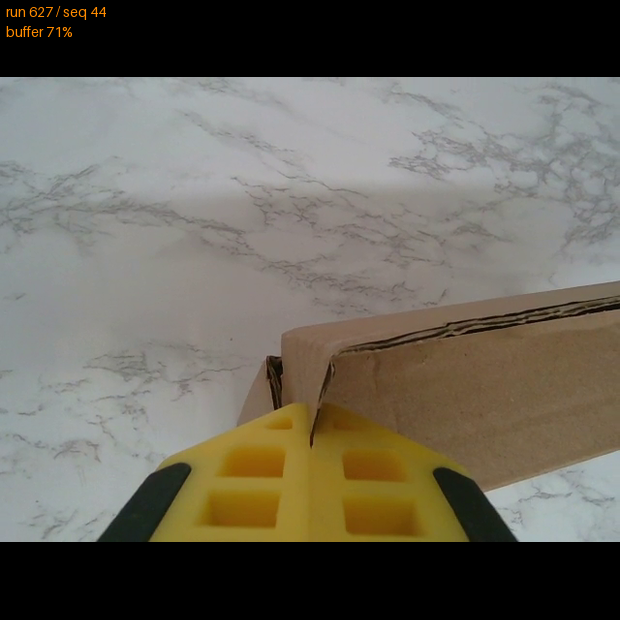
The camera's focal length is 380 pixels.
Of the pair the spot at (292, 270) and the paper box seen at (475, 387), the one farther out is the spot at (292, 270).
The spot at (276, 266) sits 30.2 cm from the camera.
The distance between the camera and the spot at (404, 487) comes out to 6.0 cm.
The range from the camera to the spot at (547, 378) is 18.3 cm.
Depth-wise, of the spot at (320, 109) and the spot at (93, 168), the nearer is the spot at (93, 168).
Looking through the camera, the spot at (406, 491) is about 5.9 cm away.
